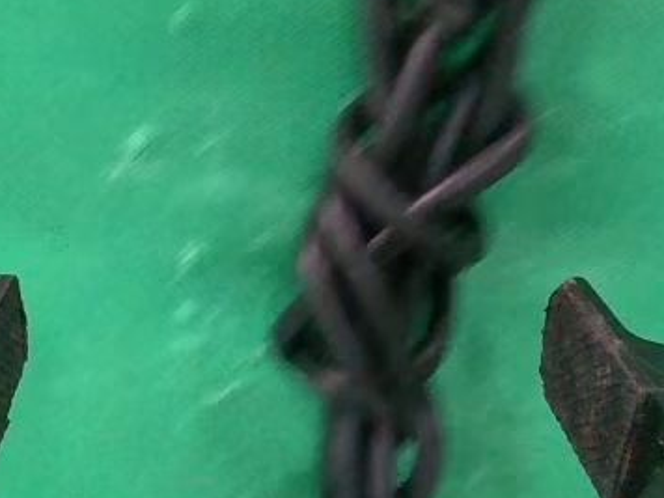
depth of the surface at (638, 105)
(a) 0.351 metres
(b) 0.196 metres
b
Is the surface at (401, 83) nearer to the point the photo was taken from than the surface at (636, 297)?
(a) No
(b) Yes
b
The surface at (347, 49) and the surface at (638, 105): distance?
(a) 0.068 metres
(b) 0.121 metres
a
Looking at this photo, is the surface at (442, 47) or the surface at (66, 291) farther from where the picture was taken?
(a) the surface at (66, 291)
(b) the surface at (442, 47)
a
Is the surface at (347, 49) less than 0.41 metres from the camera?
(a) No
(b) Yes
b
Can you tell how far the surface at (55, 349) is from the camera?
(a) 0.359 metres
(b) 1.166 metres
(c) 0.199 metres
(d) 0.647 metres
c
